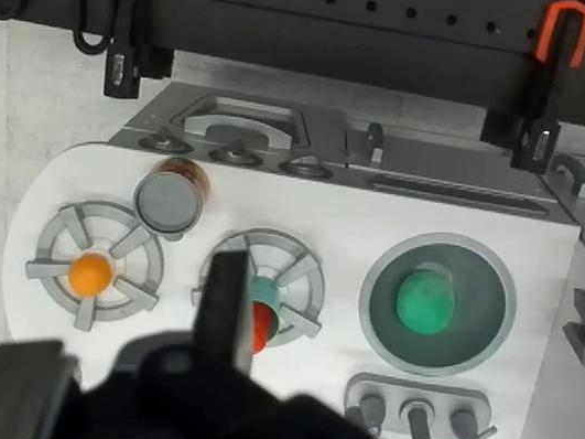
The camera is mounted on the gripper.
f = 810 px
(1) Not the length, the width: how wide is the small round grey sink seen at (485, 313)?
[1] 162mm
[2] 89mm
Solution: 1
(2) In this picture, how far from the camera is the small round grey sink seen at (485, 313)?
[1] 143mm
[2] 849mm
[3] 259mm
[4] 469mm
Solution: 2
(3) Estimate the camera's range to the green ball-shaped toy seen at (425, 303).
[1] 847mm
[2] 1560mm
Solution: 1
